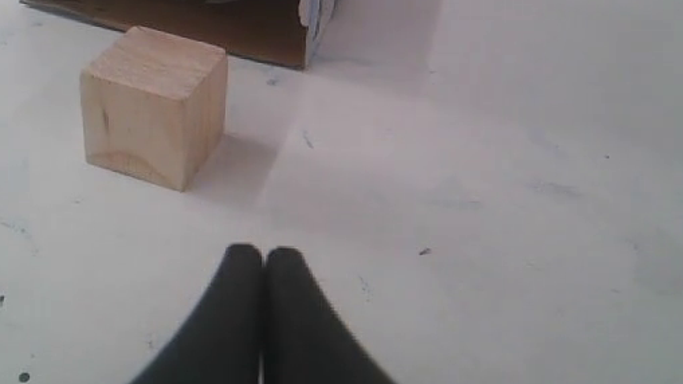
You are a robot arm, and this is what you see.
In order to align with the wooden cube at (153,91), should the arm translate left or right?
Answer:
left
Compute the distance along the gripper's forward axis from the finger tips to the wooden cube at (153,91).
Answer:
0.213 m
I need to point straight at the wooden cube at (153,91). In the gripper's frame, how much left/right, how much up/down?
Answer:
left by 0.052 m, down by 0.029 m
